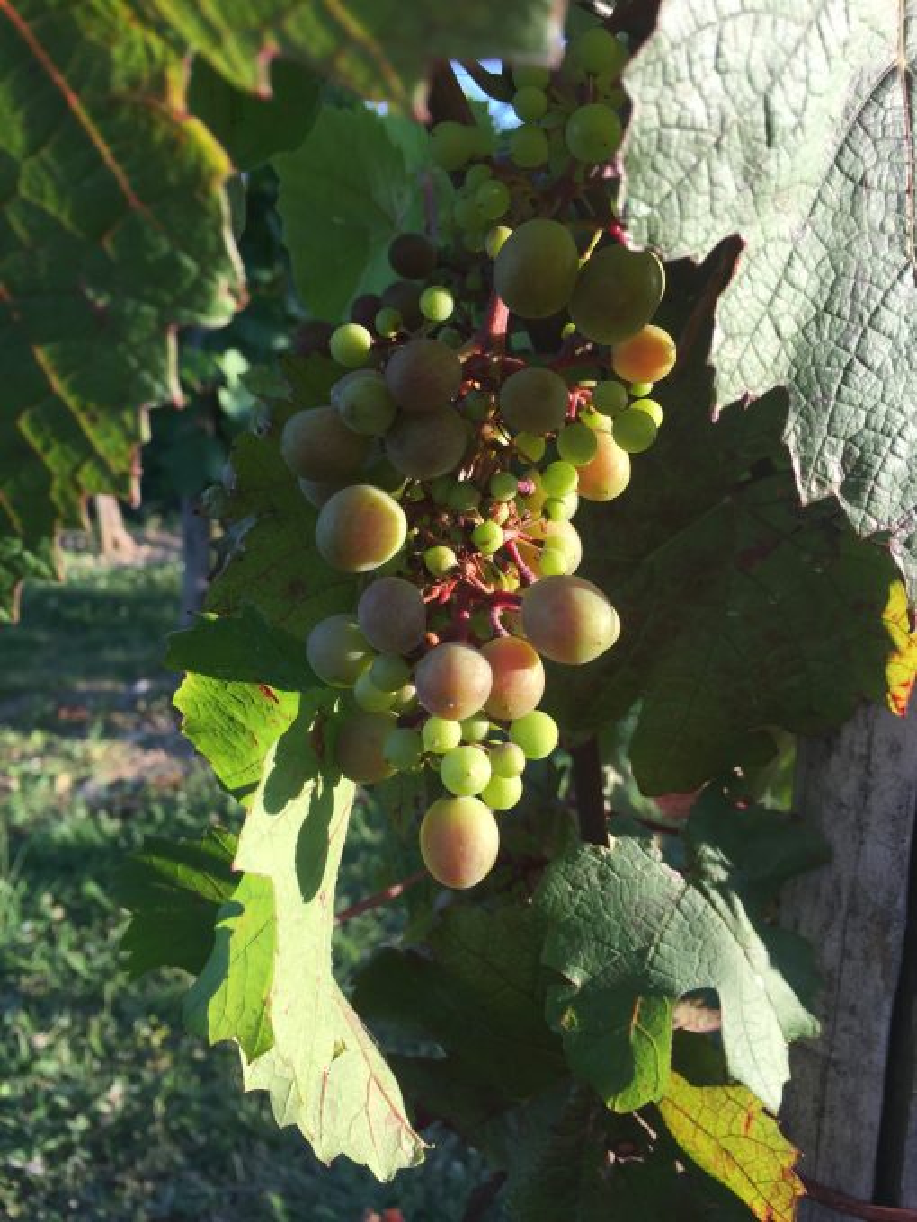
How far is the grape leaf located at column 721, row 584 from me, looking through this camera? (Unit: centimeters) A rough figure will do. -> 43 cm
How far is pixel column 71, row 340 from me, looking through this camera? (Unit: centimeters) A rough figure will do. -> 28 cm
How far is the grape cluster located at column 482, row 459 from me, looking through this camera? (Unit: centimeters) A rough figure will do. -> 36 cm
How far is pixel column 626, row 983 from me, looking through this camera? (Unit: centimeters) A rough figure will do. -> 41 cm
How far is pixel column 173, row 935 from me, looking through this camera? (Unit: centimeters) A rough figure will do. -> 47 cm
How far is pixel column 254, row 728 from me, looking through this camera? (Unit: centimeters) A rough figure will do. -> 37 cm
